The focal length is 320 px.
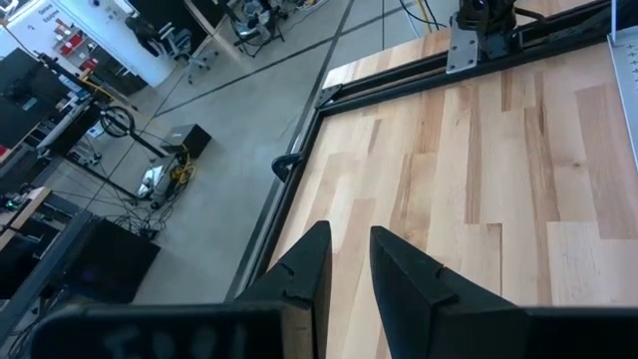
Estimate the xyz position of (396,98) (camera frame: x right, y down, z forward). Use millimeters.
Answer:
(145, -163, 626)

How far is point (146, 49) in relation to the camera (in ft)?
15.759

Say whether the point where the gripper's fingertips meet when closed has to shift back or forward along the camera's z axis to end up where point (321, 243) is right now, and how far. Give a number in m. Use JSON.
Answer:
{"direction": "back", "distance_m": 0.020}

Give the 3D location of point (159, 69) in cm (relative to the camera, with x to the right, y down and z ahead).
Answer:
(-259.1, -179.9, 510.0)

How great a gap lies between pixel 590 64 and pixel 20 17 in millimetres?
6260

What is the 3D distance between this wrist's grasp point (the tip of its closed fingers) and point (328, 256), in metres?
0.023

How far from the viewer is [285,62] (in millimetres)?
3312

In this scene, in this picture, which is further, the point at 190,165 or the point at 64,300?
the point at 190,165

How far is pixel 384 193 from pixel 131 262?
252.8 centimetres

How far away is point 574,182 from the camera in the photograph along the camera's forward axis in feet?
1.187

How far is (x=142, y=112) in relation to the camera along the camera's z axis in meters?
5.070

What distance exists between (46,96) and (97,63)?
3320 mm

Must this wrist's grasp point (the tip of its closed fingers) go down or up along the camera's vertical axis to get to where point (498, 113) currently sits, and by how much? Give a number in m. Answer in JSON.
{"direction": "up", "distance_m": 0.121}

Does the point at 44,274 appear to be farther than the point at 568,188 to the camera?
Yes

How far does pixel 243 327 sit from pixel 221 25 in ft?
19.589

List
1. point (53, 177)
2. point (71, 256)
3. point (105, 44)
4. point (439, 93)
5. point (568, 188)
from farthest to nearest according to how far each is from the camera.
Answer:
point (105, 44), point (53, 177), point (71, 256), point (439, 93), point (568, 188)

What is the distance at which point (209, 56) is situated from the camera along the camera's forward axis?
4911 millimetres

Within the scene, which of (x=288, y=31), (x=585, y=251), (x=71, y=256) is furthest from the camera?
(x=288, y=31)

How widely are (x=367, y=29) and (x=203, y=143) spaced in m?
1.876

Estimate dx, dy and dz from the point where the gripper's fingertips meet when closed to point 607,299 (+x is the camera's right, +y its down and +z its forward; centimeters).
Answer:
(24.9, 8.7, 18.1)

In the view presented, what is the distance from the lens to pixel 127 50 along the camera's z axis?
4821 millimetres

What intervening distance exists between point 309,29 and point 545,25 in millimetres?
3318

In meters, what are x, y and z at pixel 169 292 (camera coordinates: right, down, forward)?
(-1.034, 0.751, 2.185)

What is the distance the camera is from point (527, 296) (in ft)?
1.066

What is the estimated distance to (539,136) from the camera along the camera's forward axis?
417mm

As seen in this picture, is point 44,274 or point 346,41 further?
point 346,41

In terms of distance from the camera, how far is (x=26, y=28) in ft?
14.340
